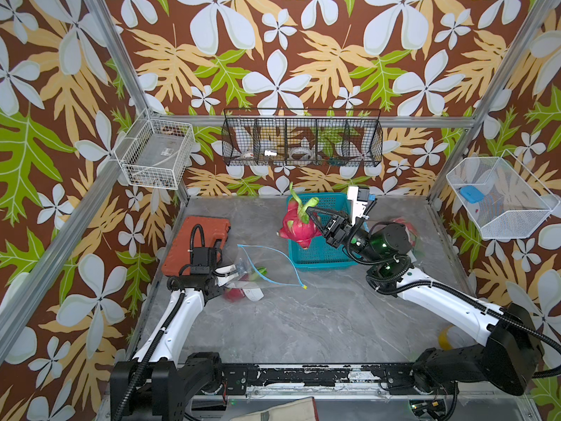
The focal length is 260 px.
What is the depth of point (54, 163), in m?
0.577
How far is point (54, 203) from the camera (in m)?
0.581
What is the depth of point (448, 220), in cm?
113.5
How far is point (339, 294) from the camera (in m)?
0.926
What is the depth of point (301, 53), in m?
0.789
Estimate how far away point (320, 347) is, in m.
0.821
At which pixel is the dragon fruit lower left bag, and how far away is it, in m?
(235, 294), 0.825 m
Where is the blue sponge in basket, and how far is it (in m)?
(470, 192), 0.875 m
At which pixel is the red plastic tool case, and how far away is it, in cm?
(213, 230), 103.5 cm
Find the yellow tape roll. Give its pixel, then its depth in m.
(445, 342), 0.785 m
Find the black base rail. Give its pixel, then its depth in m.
(241, 378), 0.756 m
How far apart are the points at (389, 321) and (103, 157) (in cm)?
101.4
